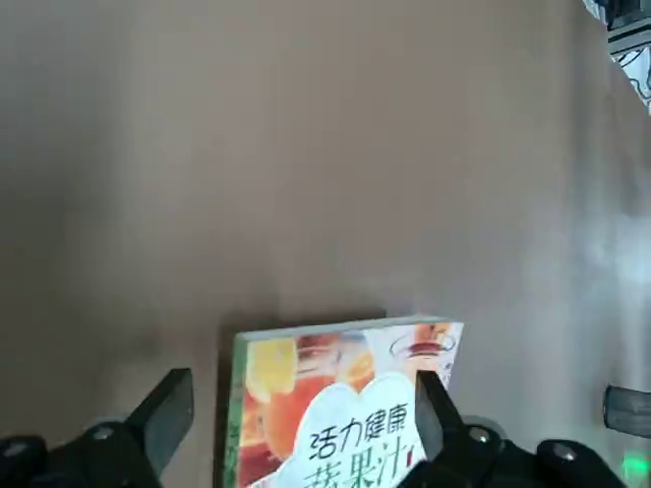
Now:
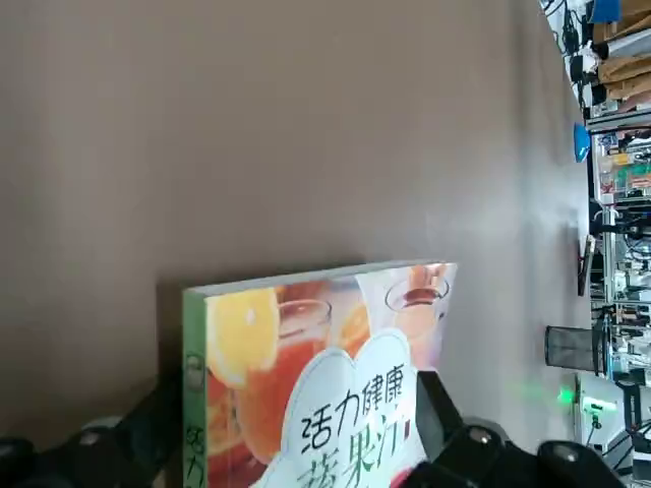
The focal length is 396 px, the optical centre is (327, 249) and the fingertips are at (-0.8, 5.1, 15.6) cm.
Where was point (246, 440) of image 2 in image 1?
[268, 441]
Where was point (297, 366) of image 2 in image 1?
[310, 394]
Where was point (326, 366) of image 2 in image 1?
[334, 396]
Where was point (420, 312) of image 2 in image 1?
[425, 361]
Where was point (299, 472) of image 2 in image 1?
[306, 473]
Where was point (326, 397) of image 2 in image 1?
[332, 420]
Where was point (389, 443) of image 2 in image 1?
[389, 468]
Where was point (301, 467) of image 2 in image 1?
[308, 469]
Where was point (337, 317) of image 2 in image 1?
[346, 360]
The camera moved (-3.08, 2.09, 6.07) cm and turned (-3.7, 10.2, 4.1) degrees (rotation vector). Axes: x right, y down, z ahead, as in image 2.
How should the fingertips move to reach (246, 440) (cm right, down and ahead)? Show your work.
Same point in image 1: (268, 441)
Lens distortion: small
With the camera's turn undone = (268, 441) rotated by (3.7, -10.2, -4.1) degrees = (210, 423)
Parallax in x = 210 − 246 = -36 px
Pixels from centre = 210 − 327 = -117 px
Depth = (focal length × move right − pixels from centre × move ahead) / parallax = (396 × (-3.08) − (-117) × 6.07) / (-36) = (-1219.68 − (-710.19)) / (-36) = -509.49 / (-36) = 14.2 cm
Right of the camera = (x − centre x) × depth / focal length = (246 − 327) × 14.2 / 396 = -2.9 cm
Down from the camera = (y − centre y) × depth / focal length = (440 − 249) × 14.2 / 396 = 6.8 cm
Offset = (right, down, depth) − fingertips = (-2.9, 6.8, 14.2) − (-0.8, 5.1, 15.6) = (-2.1, 1.7, -1.4) cm
Between the fingers? maybe
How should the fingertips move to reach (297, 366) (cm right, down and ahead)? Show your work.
Same point in image 1: (310, 394)
Lens distortion: small
With the camera's turn undone = (310, 394) rotated by (3.7, -10.2, -4.1) degrees = (249, 372)
Parallax in x = 249 − 297 = -48 px
Pixels from centre = 249 − 327 = -78 px
Depth = (focal length × move right − pixels from centre × move ahead) / parallax = (396 × (-3.08) − (-78) × 6.07) / (-48) = (-1219.68 − (-473.46)) / (-48) = -746.22 / (-48) = 15.5 cm
Right of the camera = (x − centre x) × depth / focal length = (297 − 327) × 15.5 / 396 = -1.2 cm
Down from the camera = (y − centre y) × depth / focal length = (366 − 249) × 15.5 / 396 = 4.6 cm
Offset = (right, down, depth) − fingertips = (-1.2, 4.6, 15.5) − (-0.8, 5.1, 15.6) = (-0.4, -0.5, -0.1) cm
Between the fingers? yes
